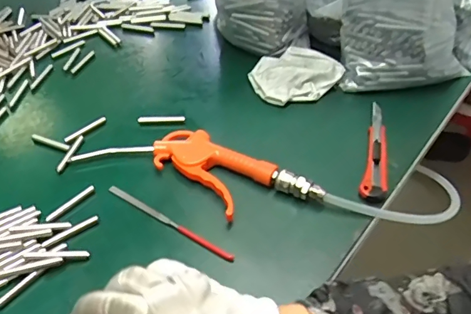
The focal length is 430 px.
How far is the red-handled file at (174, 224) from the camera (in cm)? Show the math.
Edge pixels: (110, 187), (233, 260)
Physical span parallel to the image plane ≈ 14.5 cm
Span in pixels = √((233 − 110)² + (260 − 187)²) = 143 px
Distance from the camera = focal length × physical span / span in pixels = 430 × 14.5 / 143 = 43.6 cm
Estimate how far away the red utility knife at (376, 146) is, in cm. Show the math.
Edge pixels: (380, 108), (366, 201)
Physical span parallel to the image plane ≈ 10.3 cm
Span in pixels = √((380 − 366)² + (201 − 108)²) = 94 px
Distance from the camera = focal length × physical span / span in pixels = 430 × 10.3 / 94 = 47.1 cm
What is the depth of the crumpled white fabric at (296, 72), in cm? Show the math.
Edge pixels: (249, 82), (344, 67)
Physical span parallel to the image plane ≈ 12.6 cm
Span in pixels = √((344 − 249)² + (82 − 67)²) = 96 px
Distance from the camera = focal length × physical span / span in pixels = 430 × 12.6 / 96 = 56.4 cm
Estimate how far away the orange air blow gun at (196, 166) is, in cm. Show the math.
Edge pixels: (71, 158), (325, 192)
Physical span parallel to the image plane ≈ 27.7 cm
Span in pixels = √((325 − 71)² + (192 − 158)²) = 256 px
Distance from the camera = focal length × physical span / span in pixels = 430 × 27.7 / 256 = 46.5 cm
